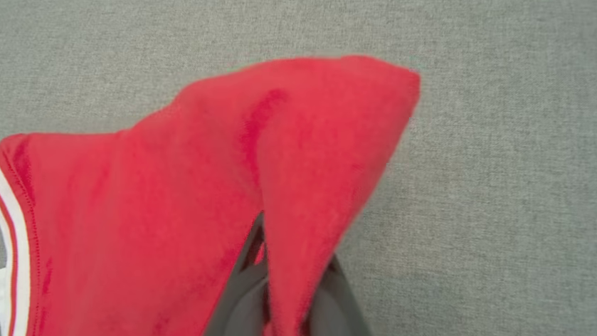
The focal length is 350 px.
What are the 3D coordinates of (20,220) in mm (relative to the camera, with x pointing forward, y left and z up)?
(188, 161, -30)

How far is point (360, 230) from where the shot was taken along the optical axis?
0.178 metres

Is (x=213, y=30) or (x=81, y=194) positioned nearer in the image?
(x=81, y=194)

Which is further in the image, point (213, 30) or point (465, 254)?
point (213, 30)

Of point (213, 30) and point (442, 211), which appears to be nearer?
point (442, 211)

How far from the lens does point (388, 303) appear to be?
0.548 ft

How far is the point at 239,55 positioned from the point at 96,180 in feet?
0.363

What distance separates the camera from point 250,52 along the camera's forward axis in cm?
21.7

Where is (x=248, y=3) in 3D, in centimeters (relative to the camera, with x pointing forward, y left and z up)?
(23.1, 3.2, 10.6)

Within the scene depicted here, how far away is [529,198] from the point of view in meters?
0.174

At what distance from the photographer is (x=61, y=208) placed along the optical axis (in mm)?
182

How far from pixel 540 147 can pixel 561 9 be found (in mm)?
84

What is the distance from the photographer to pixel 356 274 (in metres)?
0.172

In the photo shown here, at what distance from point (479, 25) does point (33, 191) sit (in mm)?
269

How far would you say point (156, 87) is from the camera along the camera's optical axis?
21.6 cm

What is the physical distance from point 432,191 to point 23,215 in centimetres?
22.6

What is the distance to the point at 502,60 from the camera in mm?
197

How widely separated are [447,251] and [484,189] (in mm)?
36

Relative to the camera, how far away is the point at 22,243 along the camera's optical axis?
0.611ft

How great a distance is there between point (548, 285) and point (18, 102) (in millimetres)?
327

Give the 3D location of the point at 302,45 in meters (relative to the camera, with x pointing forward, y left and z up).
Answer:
(0.215, -0.002, 0.073)
